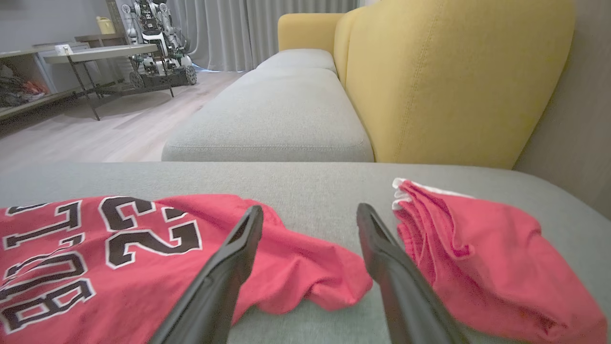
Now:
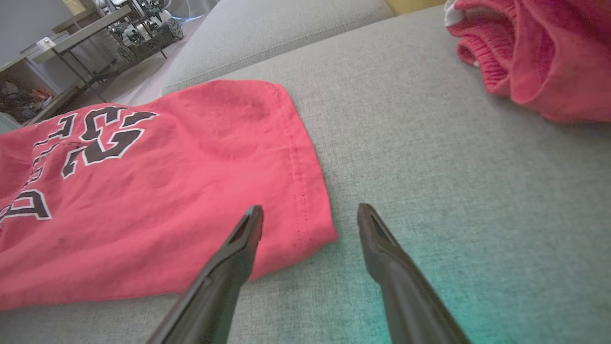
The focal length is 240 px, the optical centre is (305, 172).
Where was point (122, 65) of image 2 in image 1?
[128, 88]
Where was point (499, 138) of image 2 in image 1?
hidden
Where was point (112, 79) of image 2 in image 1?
[112, 96]
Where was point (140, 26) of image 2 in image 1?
[159, 62]
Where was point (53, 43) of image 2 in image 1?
[71, 51]
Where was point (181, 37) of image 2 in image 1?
[194, 83]
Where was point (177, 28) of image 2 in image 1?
[193, 75]
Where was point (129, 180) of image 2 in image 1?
[135, 269]
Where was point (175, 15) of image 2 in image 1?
[195, 63]
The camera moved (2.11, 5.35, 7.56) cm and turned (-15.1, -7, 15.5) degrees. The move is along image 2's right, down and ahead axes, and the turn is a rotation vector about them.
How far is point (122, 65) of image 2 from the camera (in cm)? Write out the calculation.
Match in image 1: (128, 88)
Lens distortion: too large to triangulate
Estimated depth ≈ 221.8 cm
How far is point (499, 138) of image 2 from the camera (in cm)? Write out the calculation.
Match in image 1: hidden, so can't triangulate
Estimated depth ≈ 13.0 cm
